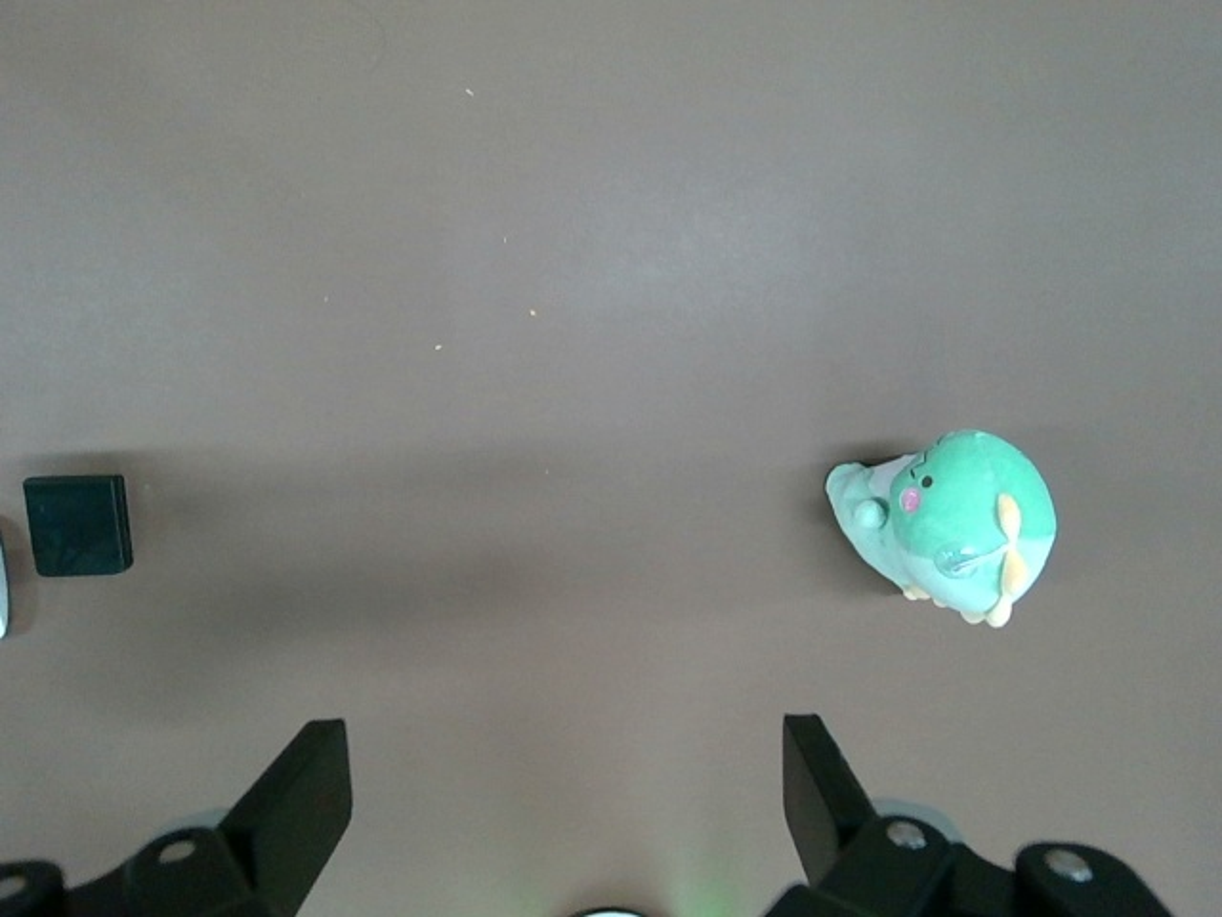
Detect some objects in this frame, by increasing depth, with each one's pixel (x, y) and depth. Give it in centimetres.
1. turquoise plush toy: [967, 524], 47.2 cm
2. black square box: [79, 524], 60.4 cm

